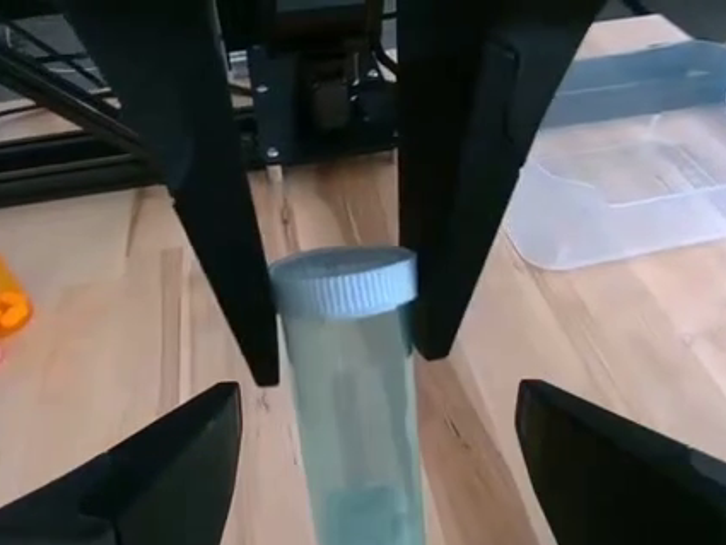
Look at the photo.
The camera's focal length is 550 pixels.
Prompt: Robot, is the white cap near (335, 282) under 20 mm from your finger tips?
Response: no

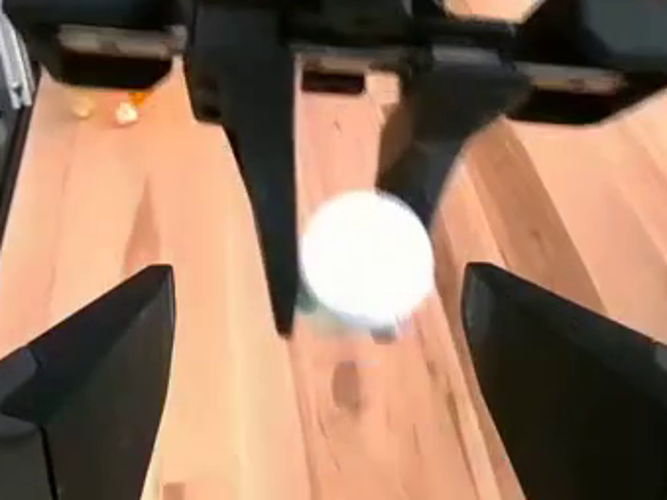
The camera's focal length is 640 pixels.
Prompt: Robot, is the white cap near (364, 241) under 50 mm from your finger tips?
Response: yes

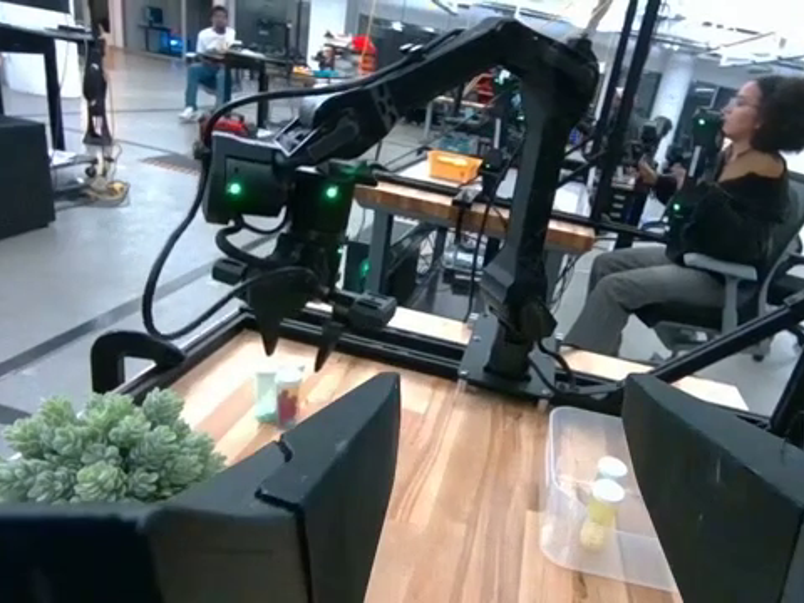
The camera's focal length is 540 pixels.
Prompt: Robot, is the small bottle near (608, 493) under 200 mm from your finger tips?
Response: no

